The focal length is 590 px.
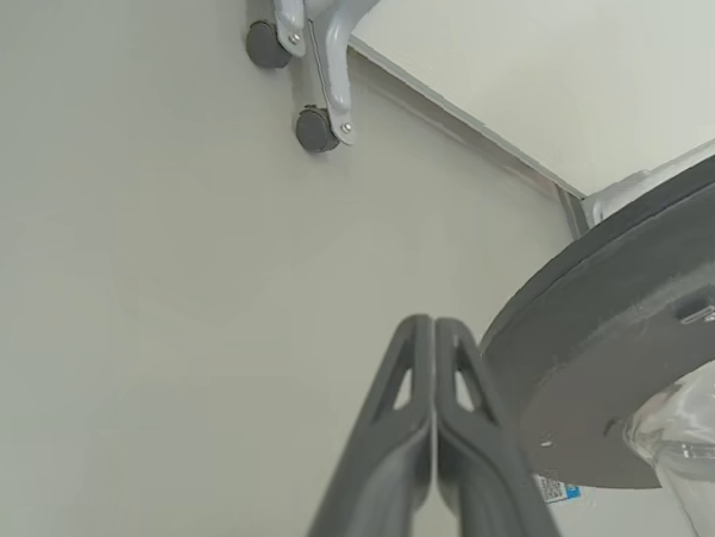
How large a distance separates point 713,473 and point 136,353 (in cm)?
40.6

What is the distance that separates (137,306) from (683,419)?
40.6cm

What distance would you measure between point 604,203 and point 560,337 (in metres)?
1.026

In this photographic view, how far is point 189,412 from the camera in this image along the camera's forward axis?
0.496 meters

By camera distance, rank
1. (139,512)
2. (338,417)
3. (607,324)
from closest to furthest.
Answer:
(607,324), (139,512), (338,417)

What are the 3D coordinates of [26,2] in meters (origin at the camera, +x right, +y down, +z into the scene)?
(-0.283, -0.229, 0.525)

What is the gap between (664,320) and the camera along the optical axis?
20.8 centimetres

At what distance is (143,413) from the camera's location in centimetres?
46.9

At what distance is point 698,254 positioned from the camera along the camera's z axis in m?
0.185

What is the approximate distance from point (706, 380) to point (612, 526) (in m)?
0.428

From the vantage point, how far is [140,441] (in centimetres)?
46.1

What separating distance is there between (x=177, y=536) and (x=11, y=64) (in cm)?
39.1

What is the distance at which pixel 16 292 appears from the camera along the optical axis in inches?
17.23

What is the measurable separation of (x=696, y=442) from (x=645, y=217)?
0.505 ft

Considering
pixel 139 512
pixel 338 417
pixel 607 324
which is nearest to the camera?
pixel 607 324

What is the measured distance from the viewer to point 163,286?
1.704 ft

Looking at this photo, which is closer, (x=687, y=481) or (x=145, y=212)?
(x=687, y=481)

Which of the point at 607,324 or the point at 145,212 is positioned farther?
the point at 145,212

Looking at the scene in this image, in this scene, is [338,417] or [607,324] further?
[338,417]

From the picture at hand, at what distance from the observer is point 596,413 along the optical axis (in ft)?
0.920

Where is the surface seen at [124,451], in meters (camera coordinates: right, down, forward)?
(-0.164, 0.131, 0.449)

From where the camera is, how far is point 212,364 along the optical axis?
52.7 centimetres

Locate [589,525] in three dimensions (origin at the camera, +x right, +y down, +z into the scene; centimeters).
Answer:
(25.1, 28.0, 61.5)
